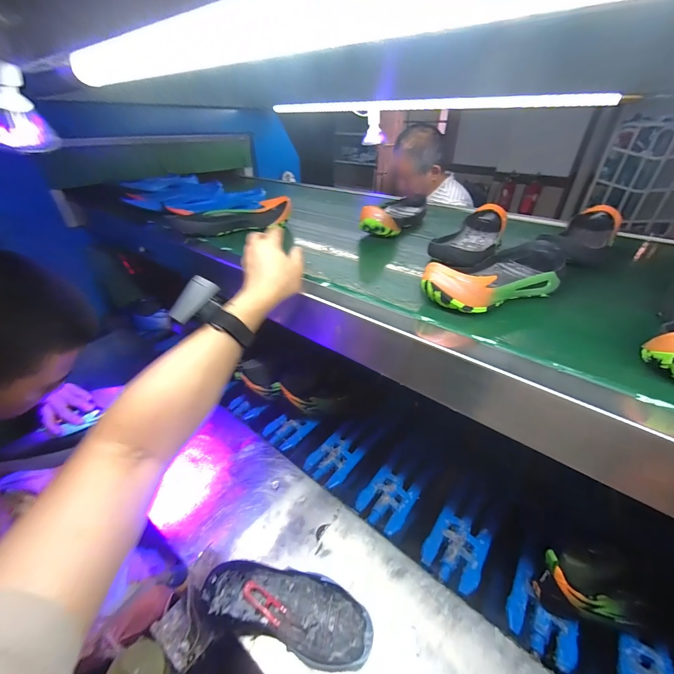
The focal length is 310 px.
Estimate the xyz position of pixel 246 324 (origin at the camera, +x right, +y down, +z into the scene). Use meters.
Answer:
(-0.117, -0.016, 0.395)

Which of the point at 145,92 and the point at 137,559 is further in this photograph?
the point at 145,92

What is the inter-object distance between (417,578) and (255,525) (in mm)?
285

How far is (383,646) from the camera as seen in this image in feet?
1.408

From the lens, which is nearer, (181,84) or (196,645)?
(196,645)

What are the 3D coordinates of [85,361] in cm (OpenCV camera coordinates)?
(-86.0, 8.5, 104.9)

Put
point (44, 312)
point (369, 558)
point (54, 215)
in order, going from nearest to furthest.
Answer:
1. point (44, 312)
2. point (369, 558)
3. point (54, 215)

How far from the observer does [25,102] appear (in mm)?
375

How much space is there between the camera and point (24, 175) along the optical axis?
0.884 m

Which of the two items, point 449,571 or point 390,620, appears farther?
point 449,571

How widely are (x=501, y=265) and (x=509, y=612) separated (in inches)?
21.67

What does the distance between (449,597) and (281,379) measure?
52.8 centimetres

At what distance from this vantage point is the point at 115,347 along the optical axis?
1.151m

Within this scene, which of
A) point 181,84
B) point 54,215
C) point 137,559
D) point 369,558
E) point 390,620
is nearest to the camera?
point 390,620

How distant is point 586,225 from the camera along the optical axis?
66.6cm

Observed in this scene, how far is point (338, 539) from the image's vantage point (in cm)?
53.3

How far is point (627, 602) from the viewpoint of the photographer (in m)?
0.447

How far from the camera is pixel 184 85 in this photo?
1143mm

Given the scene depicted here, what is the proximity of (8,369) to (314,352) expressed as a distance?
519mm

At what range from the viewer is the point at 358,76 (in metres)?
1.397

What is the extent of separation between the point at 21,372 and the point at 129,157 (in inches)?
42.13

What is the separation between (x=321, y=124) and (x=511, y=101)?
3.419 feet

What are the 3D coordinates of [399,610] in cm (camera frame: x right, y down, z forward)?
(9.3, 40.8, 45.8)
